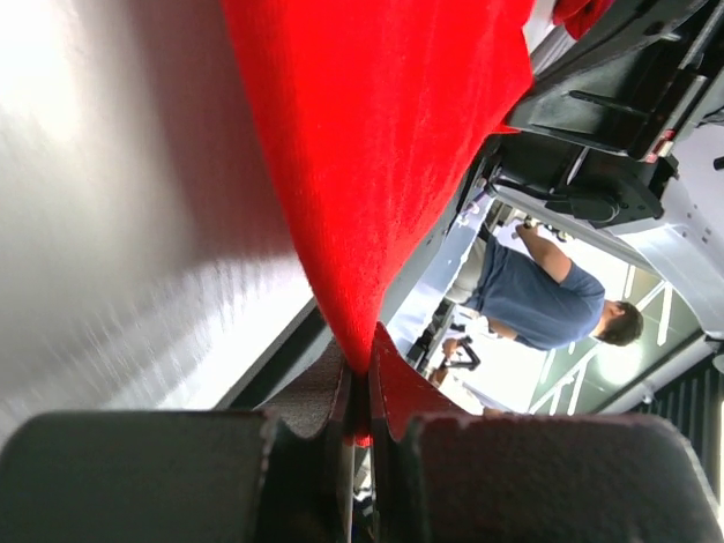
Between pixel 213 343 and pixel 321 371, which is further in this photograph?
pixel 213 343

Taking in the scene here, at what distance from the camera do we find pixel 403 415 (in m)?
0.073

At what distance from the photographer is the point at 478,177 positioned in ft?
1.326

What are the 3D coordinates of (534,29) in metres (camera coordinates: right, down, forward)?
(0.134, -0.189, 0.351)

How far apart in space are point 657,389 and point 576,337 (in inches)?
110.57

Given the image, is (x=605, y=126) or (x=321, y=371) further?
(x=605, y=126)

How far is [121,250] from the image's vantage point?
78 mm

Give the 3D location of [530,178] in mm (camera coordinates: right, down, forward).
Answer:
(162, -89, 434)

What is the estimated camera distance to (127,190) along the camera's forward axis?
7.3cm

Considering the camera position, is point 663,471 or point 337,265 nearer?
point 663,471

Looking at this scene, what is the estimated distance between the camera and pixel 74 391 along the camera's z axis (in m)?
0.086

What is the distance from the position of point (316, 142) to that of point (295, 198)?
0.012 m

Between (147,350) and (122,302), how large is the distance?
0.019 meters

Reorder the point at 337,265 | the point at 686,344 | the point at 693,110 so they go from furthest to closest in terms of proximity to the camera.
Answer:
the point at 686,344 → the point at 693,110 → the point at 337,265

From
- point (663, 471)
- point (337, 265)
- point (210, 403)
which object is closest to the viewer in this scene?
point (663, 471)

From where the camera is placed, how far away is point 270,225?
0.423 ft

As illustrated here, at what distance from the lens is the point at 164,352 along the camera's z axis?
10.7 centimetres

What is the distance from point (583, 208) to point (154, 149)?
423 mm

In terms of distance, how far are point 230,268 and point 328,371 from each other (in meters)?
0.040

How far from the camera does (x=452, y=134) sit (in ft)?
0.563

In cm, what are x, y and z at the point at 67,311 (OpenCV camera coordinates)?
(-4.9, 0.7, 7.5)

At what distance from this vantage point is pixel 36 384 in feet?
0.251

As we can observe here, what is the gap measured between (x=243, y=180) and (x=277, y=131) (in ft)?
0.065
